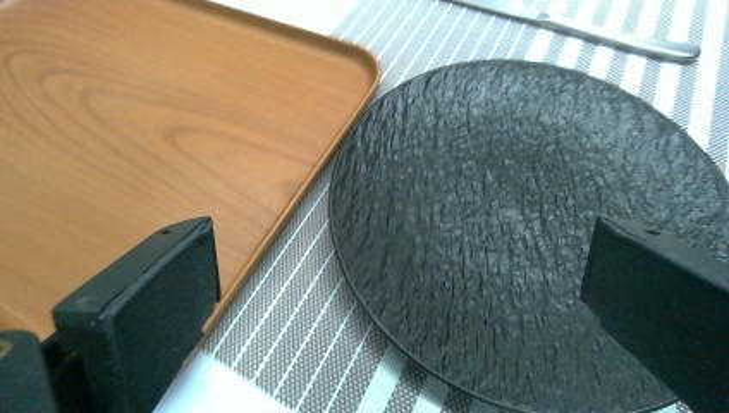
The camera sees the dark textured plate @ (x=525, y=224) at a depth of 8.1 in.
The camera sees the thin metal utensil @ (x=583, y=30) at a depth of 11.4 in.
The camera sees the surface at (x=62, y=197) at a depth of 9.3 in.
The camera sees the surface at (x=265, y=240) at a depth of 8.0 in.
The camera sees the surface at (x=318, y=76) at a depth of 10.9 in.
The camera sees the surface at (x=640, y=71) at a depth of 10.6 in.
